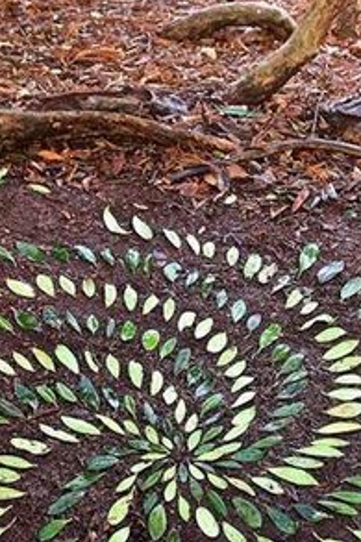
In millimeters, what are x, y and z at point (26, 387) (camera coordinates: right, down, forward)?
(-368, 276, 2149)

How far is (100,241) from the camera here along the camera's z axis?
270 centimetres

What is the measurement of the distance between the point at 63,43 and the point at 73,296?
1.96 metres

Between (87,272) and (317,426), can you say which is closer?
(317,426)

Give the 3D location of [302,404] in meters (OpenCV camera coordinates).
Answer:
(0.29, 0.32, 2.15)

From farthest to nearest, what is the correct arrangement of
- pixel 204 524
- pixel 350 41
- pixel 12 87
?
pixel 350 41 → pixel 12 87 → pixel 204 524

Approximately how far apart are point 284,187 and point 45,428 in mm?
1309

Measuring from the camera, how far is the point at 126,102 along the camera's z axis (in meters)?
3.19

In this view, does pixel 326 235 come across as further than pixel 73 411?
Yes

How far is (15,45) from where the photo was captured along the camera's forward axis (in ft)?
13.0

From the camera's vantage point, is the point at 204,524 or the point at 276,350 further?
the point at 276,350

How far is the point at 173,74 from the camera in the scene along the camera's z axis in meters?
3.72

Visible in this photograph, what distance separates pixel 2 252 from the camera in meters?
2.59

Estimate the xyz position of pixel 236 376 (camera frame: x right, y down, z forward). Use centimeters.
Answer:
(14, 26, 224)

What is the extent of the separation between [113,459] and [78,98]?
1642mm

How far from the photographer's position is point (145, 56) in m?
3.93

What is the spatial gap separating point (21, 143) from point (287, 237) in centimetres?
100

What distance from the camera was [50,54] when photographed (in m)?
3.89

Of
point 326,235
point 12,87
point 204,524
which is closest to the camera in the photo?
point 204,524

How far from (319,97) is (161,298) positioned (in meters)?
1.46

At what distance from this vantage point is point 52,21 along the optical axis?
14.1 ft

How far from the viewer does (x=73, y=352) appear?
2.28 meters

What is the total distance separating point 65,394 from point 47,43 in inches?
92.7
